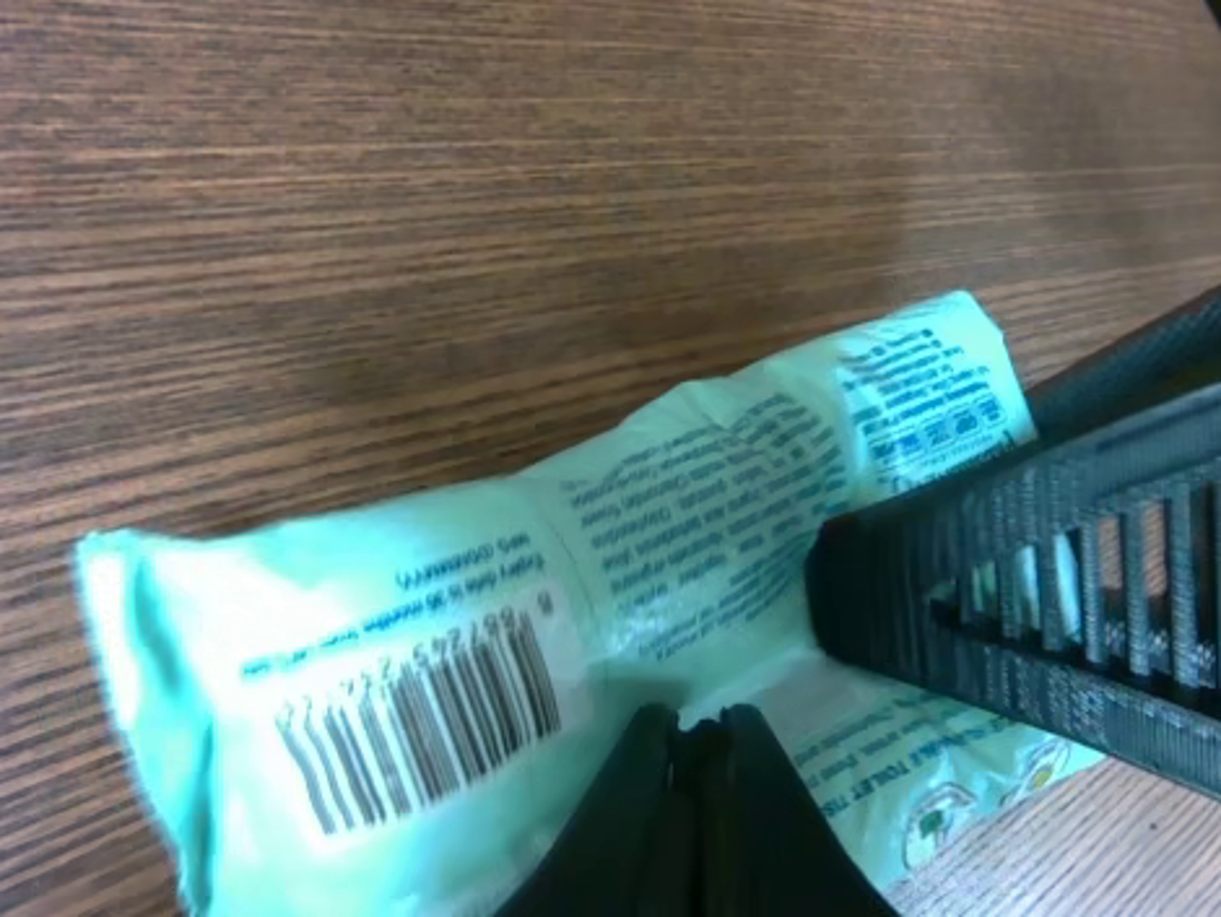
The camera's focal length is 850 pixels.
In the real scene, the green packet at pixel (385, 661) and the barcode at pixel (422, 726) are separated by 0.8 cm, point to point.
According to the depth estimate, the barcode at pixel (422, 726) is 9.4 cm from the camera.
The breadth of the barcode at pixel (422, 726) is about 1.6 cm.
